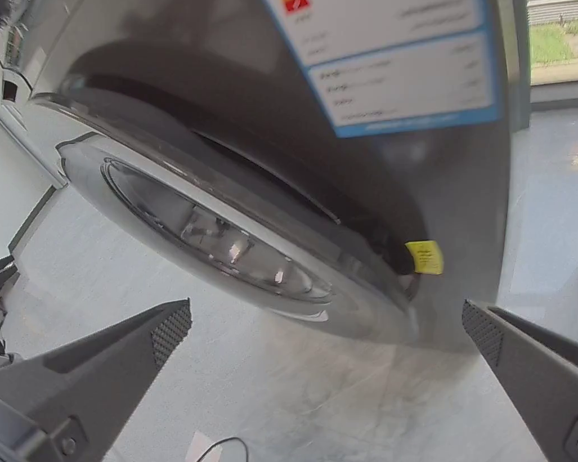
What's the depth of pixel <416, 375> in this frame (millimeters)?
Approx. 563 mm.
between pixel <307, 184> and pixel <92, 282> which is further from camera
Pixel <92, 282>.
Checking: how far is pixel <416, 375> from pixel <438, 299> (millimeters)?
Approx. 400 mm.
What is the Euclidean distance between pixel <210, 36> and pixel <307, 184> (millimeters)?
Approx. 88 mm.
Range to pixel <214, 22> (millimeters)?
Approx. 90 mm.
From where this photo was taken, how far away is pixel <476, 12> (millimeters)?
Approx. 55 mm.
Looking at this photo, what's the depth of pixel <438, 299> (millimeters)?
Approx. 263 mm.
